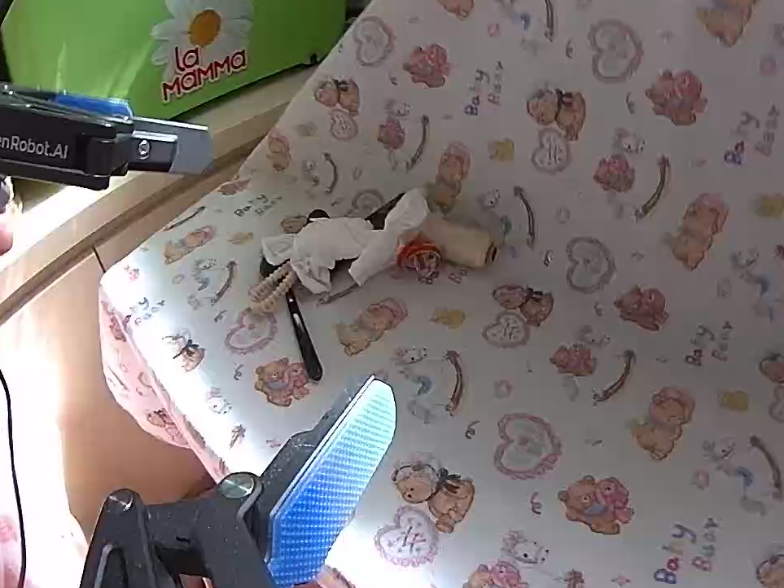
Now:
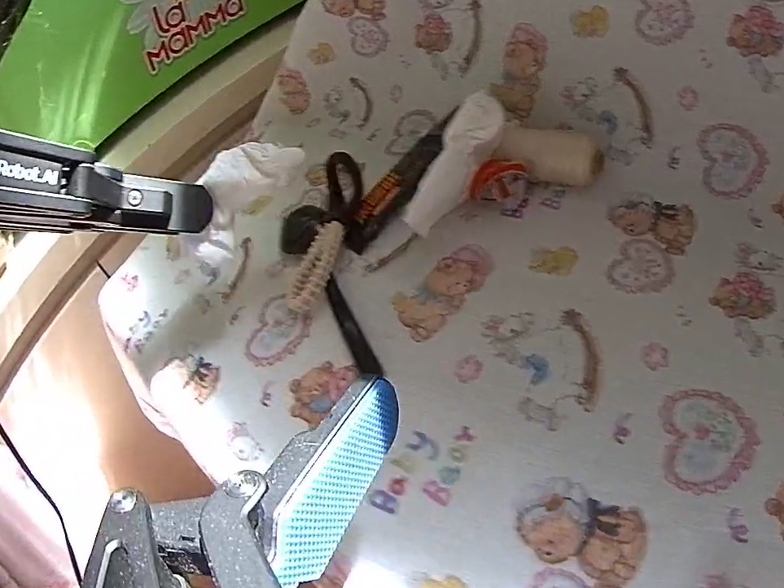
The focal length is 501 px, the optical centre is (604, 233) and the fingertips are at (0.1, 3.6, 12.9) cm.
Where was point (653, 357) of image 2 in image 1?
[501, 389]
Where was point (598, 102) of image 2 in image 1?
[500, 209]
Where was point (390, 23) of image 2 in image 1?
[361, 119]
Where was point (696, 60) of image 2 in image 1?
[571, 189]
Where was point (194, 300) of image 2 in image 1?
[188, 299]
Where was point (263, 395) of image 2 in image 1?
[235, 373]
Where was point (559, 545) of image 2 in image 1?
[418, 492]
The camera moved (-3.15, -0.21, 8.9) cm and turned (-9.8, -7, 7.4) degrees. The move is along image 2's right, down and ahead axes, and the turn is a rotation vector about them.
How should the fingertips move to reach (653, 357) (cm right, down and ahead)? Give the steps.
Same point in image 1: (501, 389)
Lens distortion: too large to triangulate
Depth by eye ≈ 17.0 cm
Right of the camera = (x - centre x) · depth / focal length = (653 - 604) · 17.0 / 501 = 1.7 cm
Down from the camera = (y - centre y) · depth / focal length = (357 - 233) · 17.0 / 501 = 4.2 cm
Offset = (right, down, depth) - fingertips = (1.7, 4.2, 17.0) - (0.1, 3.6, 12.9) = (1.6, 0.6, 4.1) cm
Is that point where the fingertips would close? no
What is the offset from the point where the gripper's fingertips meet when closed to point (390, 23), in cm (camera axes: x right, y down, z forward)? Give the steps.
Same point in image 1: (361, 119)
Lens distortion: too large to triangulate
Depth by eye ≈ 24.3 cm
Right of the camera ≈ -11.9 cm
Down from the camera ≈ -11.7 cm
Offset = (right, down, depth) - fingertips = (-11.9, -11.7, 24.3) - (0.1, 3.6, 12.9) = (-12.0, -15.3, 11.4) cm
Is that point where the fingertips would close? no
